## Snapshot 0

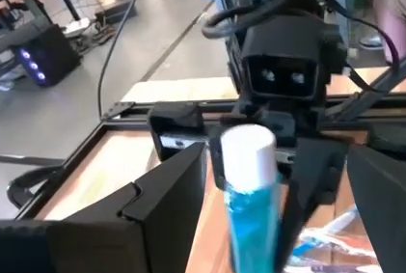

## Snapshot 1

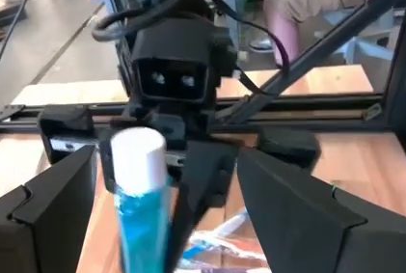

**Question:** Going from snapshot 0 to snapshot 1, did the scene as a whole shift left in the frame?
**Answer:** Yes.

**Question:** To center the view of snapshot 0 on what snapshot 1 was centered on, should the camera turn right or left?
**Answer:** Right.

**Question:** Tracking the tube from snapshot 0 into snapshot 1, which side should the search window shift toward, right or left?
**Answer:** Left.

